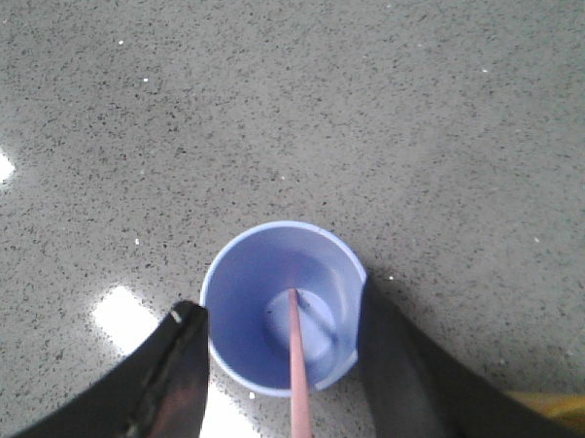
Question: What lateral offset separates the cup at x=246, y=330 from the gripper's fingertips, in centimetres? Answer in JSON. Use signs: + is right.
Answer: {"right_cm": -2}

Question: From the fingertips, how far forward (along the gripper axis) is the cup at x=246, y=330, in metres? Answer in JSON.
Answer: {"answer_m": 0.13}

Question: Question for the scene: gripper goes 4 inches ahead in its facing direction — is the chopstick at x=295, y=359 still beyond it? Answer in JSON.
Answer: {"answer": false}

